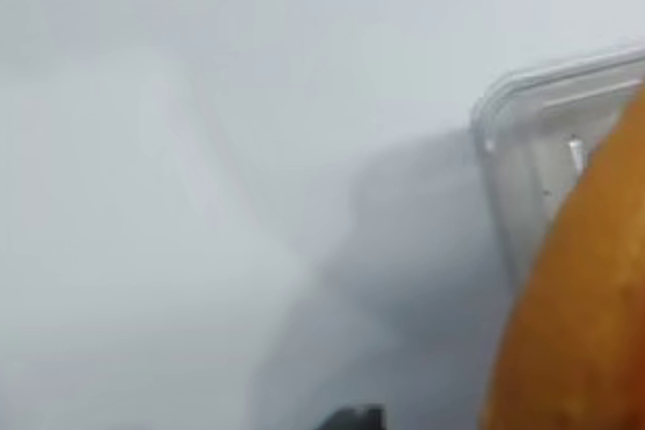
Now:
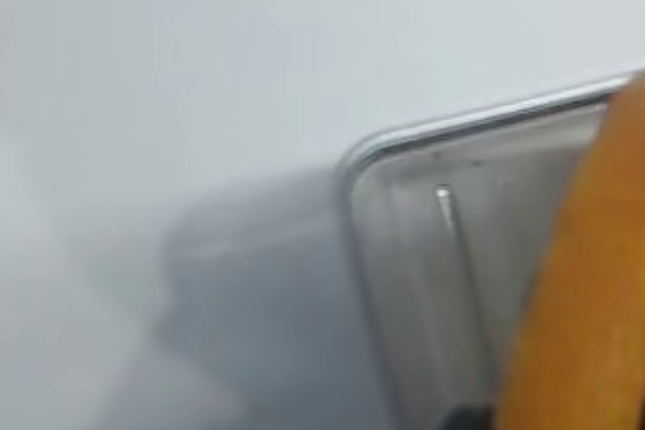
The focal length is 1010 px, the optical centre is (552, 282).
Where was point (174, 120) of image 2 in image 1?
[353, 87]
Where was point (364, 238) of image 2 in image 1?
[505, 187]
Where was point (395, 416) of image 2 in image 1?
hidden
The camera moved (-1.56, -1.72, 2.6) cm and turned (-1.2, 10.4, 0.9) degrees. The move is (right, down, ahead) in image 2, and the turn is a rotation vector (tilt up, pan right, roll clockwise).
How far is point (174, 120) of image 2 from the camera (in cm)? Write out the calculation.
In image 1: (353, 87)
Lens distortion: small
Corrected for the turn = (353, 87) rotated by (1.2, -10.4, -0.9) degrees = (148, 58)
Parallax in y = 58 - 120 = -62 px
Pixels from centre = 58 - 282 = -224 px
Depth = (focal length * move down - pixels from centre * move ahead) / parallax = (1010 * (-1.72) - (-224) * 2.6) / (-62) = (-1737.2 - (-582.4)) / (-62) = -1154.8 / (-62) = 18.6 cm
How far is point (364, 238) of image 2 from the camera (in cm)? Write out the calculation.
In image 1: (505, 187)
Lens distortion: small
Corrected for the turn = (505, 187) rotated by (1.2, -10.4, -0.9) degrees = (316, 165)
Parallax in y = 165 - 238 = -73 px
Pixels from centre = 165 - 282 = -117 px
Depth = (focal length * move down - pixels from centre * move ahead) / parallax = (1010 * (-1.72) - (-117) * 2.6) / (-73) = (-1737.2 - (-304.2)) / (-73) = -1433 / (-73) = 19.6 cm
